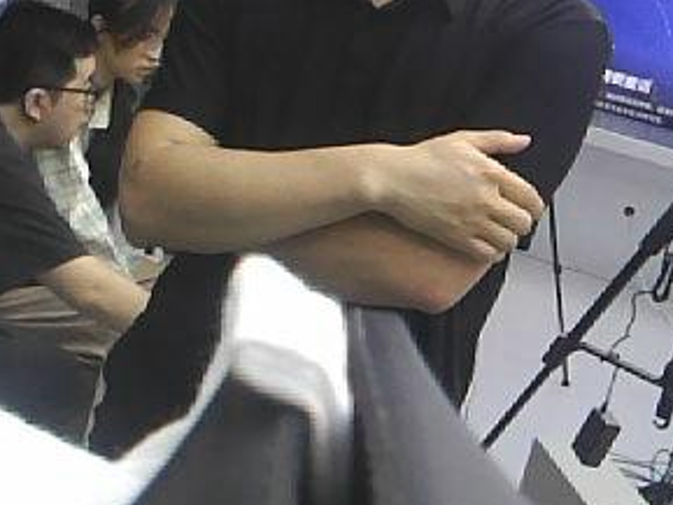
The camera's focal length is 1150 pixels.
Which is the more distant of the T-shirt at (x=271, y=329) and pixel (x=231, y=185)?
Answer: Between the T-shirt at (x=271, y=329) and pixel (x=231, y=185), the greater distance from the camera belongs to pixel (x=231, y=185).
How far off is pixel (x=334, y=89) from whoever took this picture?
Answer: Along the camera's viewing axis, pixel (x=334, y=89) is 1.027 metres out.
Please determine how far apart pixel (x=394, y=145) and the T-shirt at (x=271, y=329) are.
Answer: The T-shirt at (x=271, y=329) lies at a distance from pixel (x=394, y=145) of about 0.919 metres.
